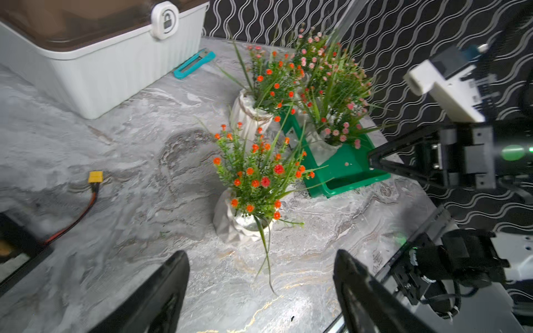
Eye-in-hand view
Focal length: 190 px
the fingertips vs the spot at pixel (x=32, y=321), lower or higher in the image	higher
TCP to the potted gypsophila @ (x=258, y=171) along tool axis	12 cm
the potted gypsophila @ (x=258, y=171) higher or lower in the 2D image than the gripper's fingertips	higher
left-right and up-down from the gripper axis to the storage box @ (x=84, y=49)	22 cm left, 10 cm up
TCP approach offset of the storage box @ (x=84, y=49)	19 cm
